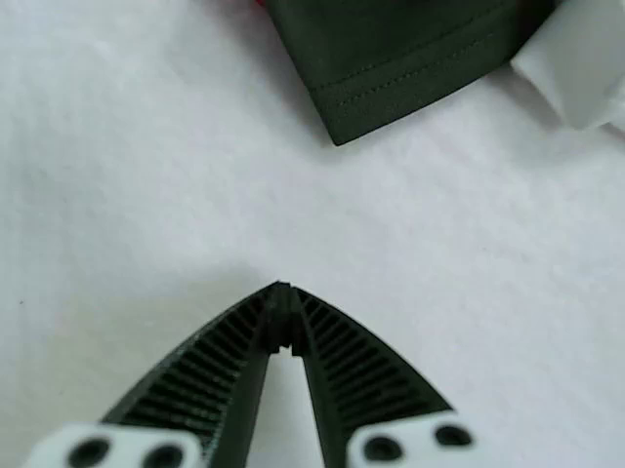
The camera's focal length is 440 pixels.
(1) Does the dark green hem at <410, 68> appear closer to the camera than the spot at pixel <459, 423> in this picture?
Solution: No.
